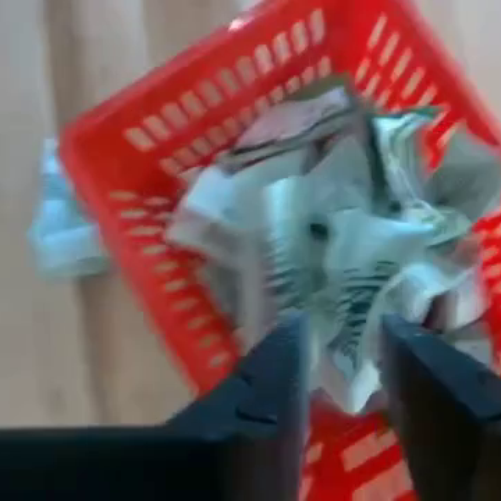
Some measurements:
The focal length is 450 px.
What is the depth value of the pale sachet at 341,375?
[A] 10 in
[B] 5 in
B
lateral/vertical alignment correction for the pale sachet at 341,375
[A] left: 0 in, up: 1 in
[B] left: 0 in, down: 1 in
B
